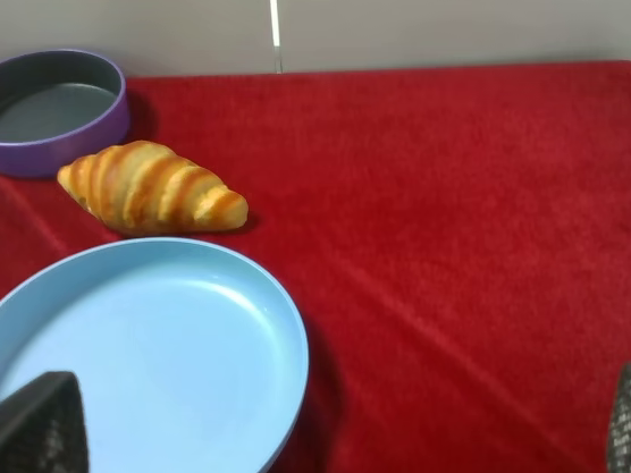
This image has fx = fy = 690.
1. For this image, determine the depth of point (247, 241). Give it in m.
I'd estimate 0.508 metres.
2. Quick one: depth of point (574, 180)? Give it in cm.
Maybe 54.5 centimetres.
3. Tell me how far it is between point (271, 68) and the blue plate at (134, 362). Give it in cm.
Somewhere around 34.6 centimetres.
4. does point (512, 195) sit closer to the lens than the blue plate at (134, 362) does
No.
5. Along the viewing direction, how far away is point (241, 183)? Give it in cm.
55.2 centimetres from the camera.
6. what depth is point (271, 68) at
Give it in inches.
Estimated at 26.3 inches.
